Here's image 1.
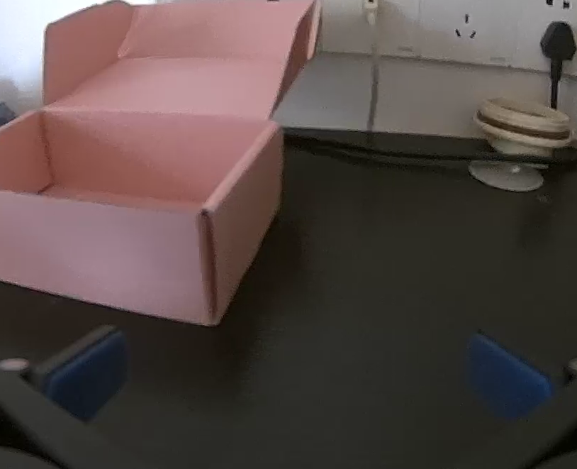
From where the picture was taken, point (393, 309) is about 24.0 cm away.
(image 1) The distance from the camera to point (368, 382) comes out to 19.9 cm.
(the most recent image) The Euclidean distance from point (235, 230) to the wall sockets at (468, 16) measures 31.4 cm.
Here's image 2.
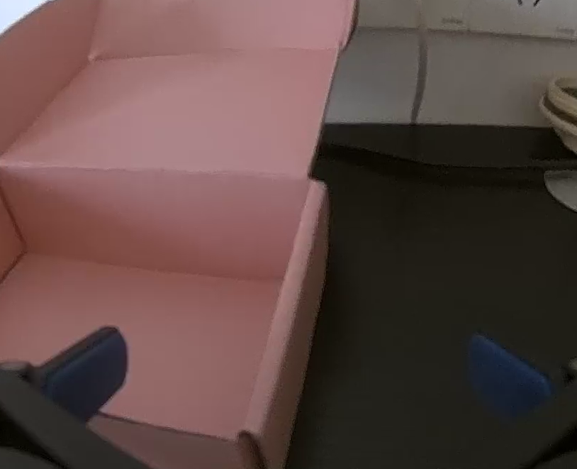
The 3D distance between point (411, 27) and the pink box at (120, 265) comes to 24.5 cm.
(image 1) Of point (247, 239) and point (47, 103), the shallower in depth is point (247, 239).
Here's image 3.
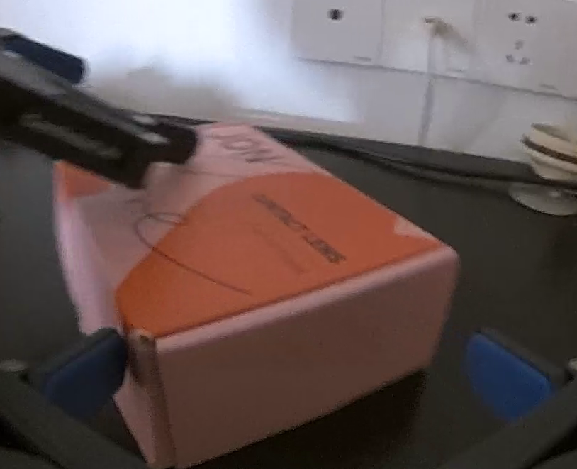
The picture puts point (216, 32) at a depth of 49.1 cm.
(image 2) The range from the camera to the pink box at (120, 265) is 25.5 cm.
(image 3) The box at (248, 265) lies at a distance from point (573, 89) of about 40.4 cm.
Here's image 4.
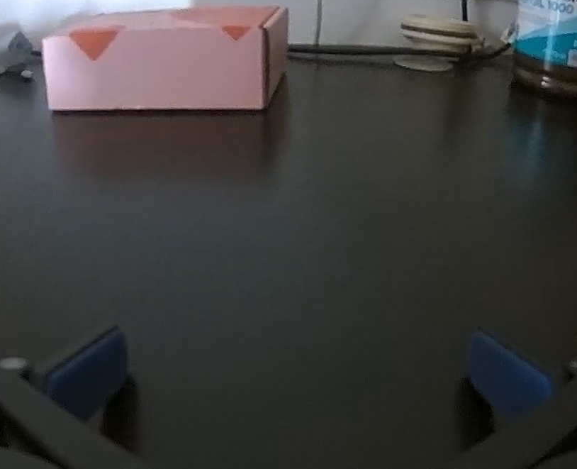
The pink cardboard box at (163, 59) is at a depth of 34.1 cm.
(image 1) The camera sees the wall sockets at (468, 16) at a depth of 41.1 cm.
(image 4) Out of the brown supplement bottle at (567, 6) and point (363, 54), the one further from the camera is point (363, 54).
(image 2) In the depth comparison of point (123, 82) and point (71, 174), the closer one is point (71, 174).
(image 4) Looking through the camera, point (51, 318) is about 17.2 cm away.
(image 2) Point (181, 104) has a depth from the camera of 25.2 cm.
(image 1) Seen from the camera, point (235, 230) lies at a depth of 23.5 cm.
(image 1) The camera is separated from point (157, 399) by 18.9 cm.
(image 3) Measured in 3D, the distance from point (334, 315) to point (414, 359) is 5.6 cm.
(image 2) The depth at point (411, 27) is 33.5 cm.
